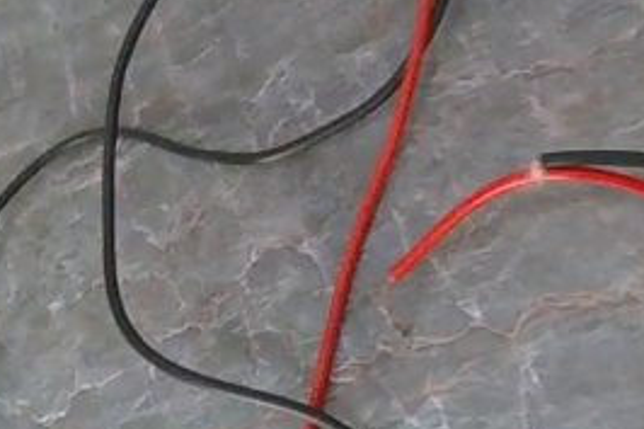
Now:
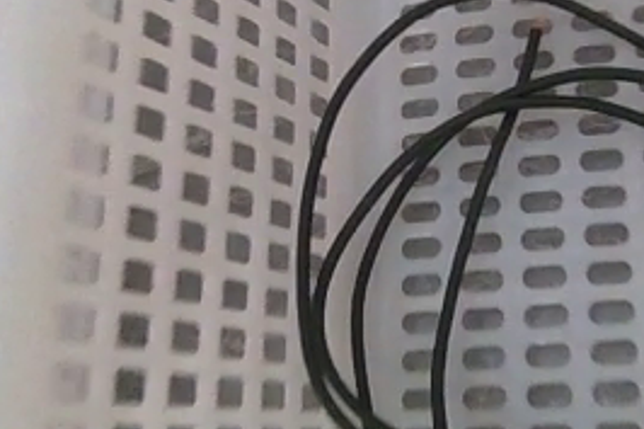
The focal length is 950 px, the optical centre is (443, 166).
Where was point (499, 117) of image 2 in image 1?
out of view
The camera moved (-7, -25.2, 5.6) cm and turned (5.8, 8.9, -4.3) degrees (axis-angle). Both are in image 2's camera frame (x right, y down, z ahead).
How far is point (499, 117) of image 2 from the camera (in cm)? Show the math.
In image 1: out of view, so can't triangulate
Depth by eye ≈ 24.7 cm
